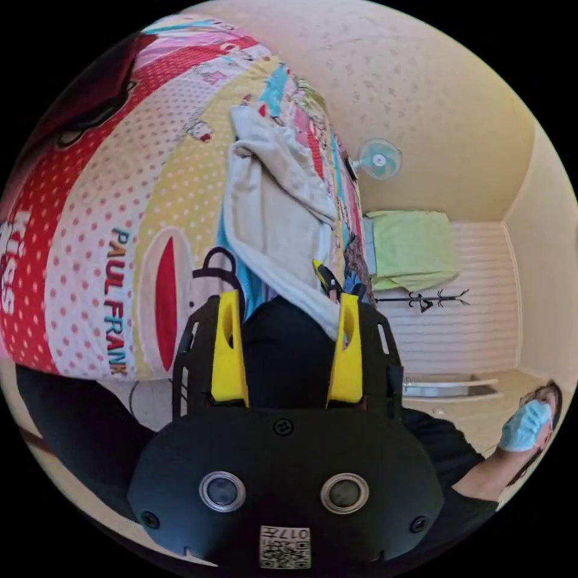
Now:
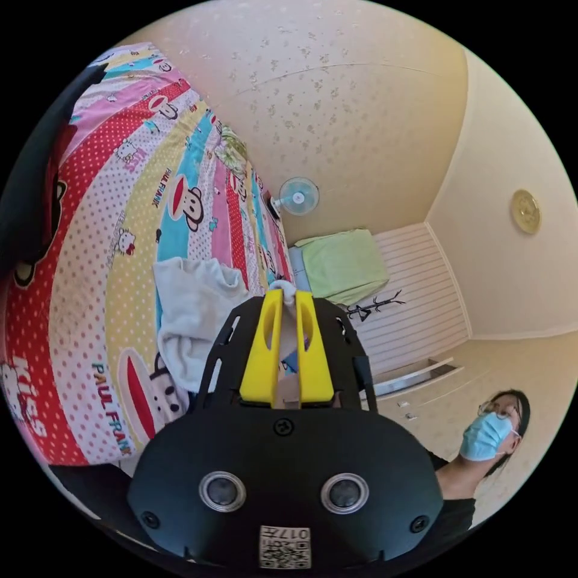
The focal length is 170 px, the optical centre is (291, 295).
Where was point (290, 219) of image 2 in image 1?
[367, 184]
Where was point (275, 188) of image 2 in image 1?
[354, 148]
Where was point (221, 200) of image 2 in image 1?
[303, 138]
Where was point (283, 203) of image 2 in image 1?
[363, 164]
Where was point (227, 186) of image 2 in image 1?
[308, 130]
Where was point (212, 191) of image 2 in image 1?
[295, 127]
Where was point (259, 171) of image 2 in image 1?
[337, 128]
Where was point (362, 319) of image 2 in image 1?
[422, 310]
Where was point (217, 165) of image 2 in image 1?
[297, 109]
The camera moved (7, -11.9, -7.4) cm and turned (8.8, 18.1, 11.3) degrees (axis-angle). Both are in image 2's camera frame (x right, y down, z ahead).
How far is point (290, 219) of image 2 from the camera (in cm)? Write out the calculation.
Match in image 1: (367, 184)
Lens distortion: too large to triangulate
Depth by eye ≈ 202.0 cm
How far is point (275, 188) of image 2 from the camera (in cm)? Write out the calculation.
Match in image 1: (354, 148)
Lens distortion: too large to triangulate
Depth by eye ≈ 152.6 cm
